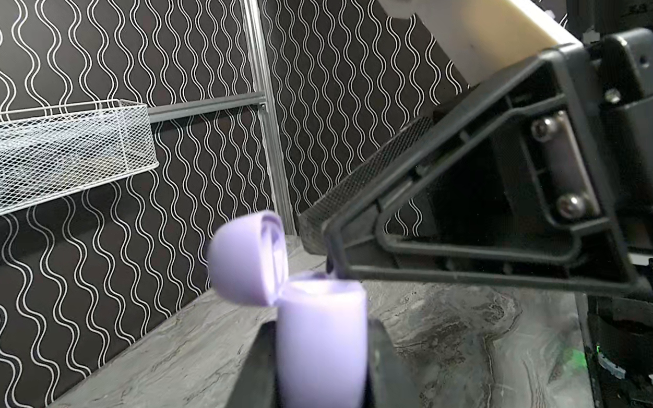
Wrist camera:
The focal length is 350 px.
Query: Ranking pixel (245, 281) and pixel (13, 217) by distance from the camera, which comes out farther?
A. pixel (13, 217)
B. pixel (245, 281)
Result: A
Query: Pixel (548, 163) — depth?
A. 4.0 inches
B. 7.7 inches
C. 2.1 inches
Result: A
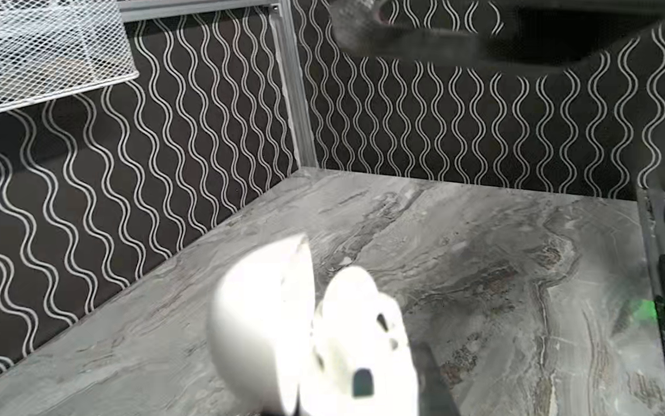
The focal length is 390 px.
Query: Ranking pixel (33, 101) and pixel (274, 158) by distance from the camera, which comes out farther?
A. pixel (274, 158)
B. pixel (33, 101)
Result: A
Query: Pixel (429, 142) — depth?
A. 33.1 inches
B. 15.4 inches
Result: A
